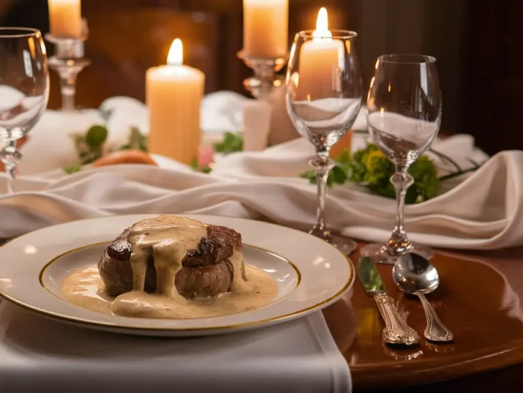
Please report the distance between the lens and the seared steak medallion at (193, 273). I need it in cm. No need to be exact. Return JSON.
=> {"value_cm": 88}
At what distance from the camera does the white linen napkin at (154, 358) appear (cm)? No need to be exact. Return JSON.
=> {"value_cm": 81}
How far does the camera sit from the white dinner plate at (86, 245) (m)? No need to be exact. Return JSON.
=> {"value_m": 1.00}
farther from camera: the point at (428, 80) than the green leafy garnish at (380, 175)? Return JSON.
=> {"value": false}
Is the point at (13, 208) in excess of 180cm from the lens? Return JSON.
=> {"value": false}
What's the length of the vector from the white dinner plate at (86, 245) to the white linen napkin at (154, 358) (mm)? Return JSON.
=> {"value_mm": 214}
